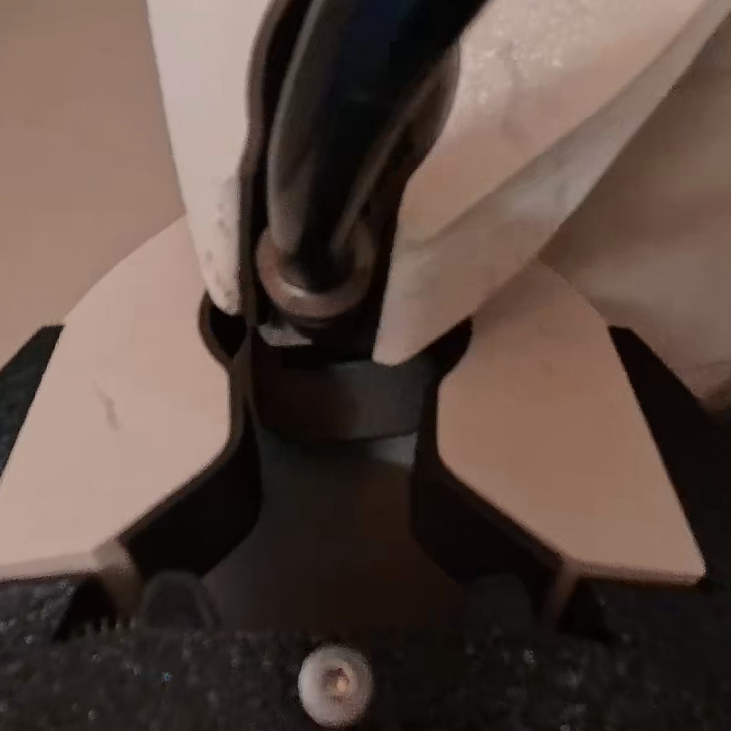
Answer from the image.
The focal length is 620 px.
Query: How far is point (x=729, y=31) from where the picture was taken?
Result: 163 millimetres
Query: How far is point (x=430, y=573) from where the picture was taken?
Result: 144 millimetres
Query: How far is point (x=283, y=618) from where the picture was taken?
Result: 141 millimetres
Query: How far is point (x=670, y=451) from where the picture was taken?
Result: 77 millimetres
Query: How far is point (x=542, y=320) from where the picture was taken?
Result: 94 millimetres
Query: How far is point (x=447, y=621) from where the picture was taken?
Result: 143 millimetres
